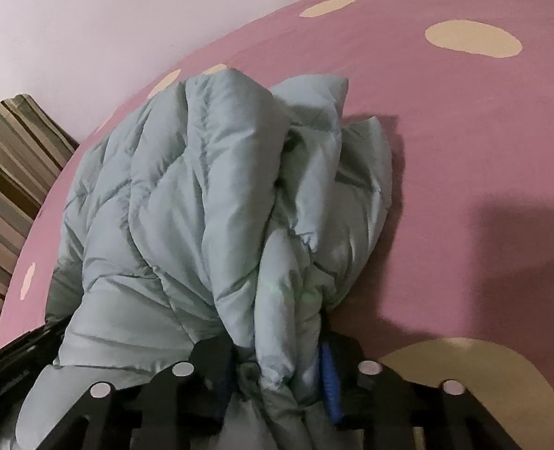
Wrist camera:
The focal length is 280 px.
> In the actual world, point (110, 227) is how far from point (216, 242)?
7.2 cm
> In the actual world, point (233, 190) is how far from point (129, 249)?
6.0 cm
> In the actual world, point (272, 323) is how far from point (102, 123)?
96.4 cm
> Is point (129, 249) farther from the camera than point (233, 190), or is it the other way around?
Point (129, 249)
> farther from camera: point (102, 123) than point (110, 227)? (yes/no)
Yes
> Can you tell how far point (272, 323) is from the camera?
8.3 cm
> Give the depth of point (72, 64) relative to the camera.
68.0 cm
